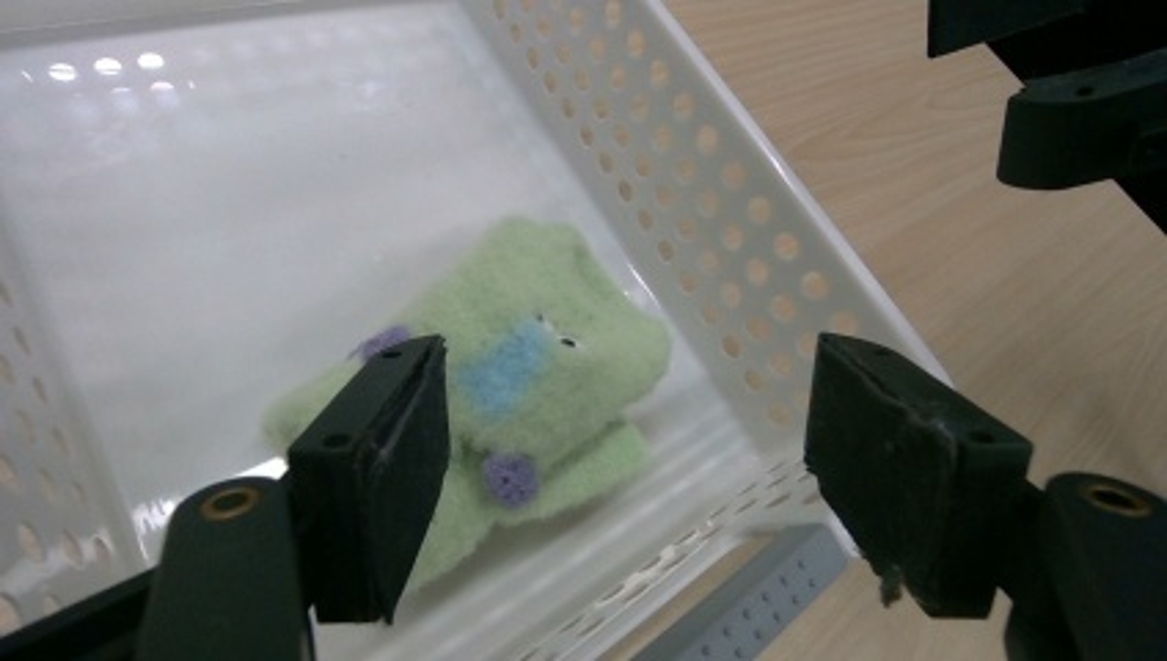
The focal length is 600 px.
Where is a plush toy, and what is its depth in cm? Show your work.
Location: (557, 356)
Opposite edges: (409, 307), (568, 504)
Span in pixels = √((568 − 409)² + (504 − 307)²) = 253 px
True span ≈ 7.2 cm
Distance = focal length × true span ÷ span in pixels = 600 × 7.2 ÷ 253 = 17.1 cm
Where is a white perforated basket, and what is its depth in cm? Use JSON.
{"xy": [268, 158], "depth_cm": 22.1}
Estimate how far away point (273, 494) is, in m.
0.067
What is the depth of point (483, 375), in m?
0.158
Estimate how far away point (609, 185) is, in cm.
24.9
